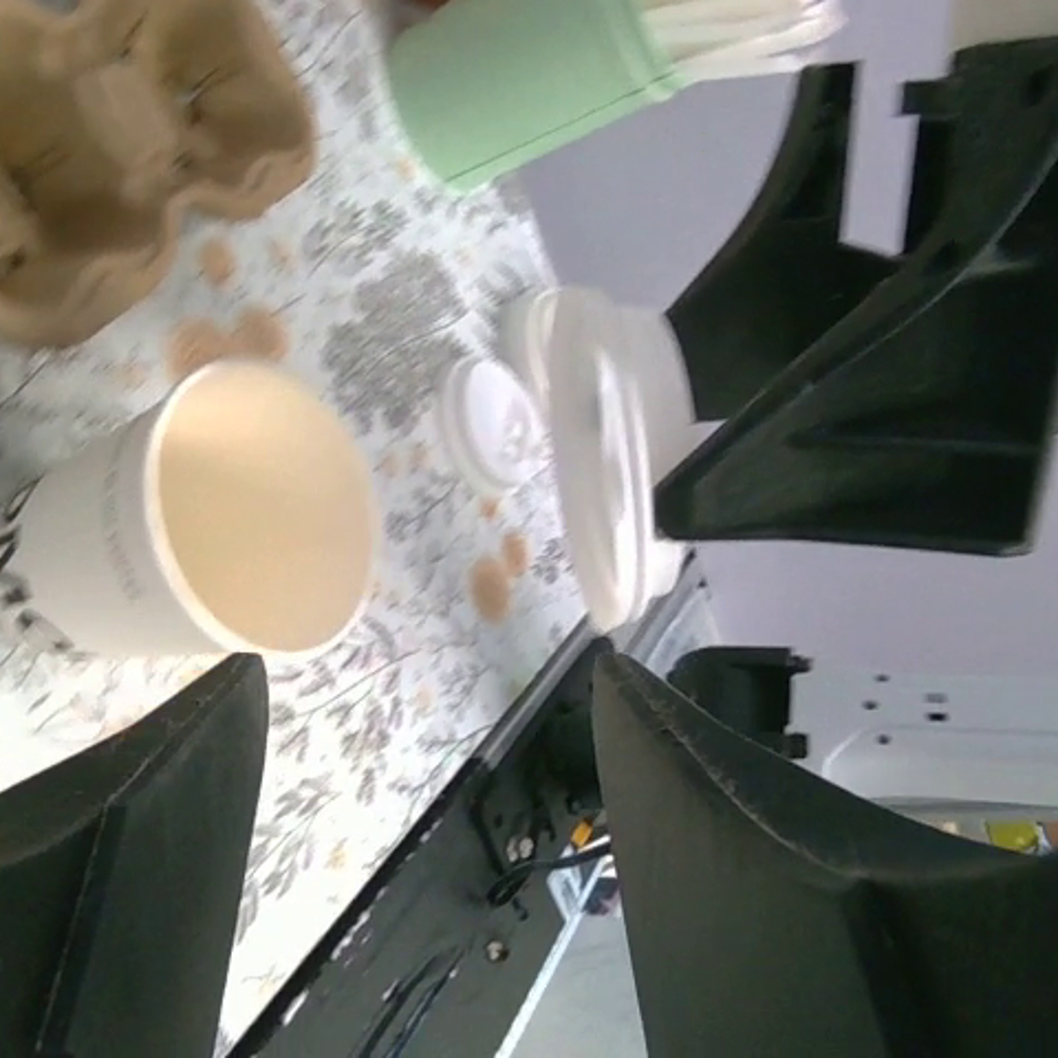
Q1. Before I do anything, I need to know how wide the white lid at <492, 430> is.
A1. 8.4 cm

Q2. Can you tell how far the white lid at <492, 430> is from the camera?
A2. 56.7 cm

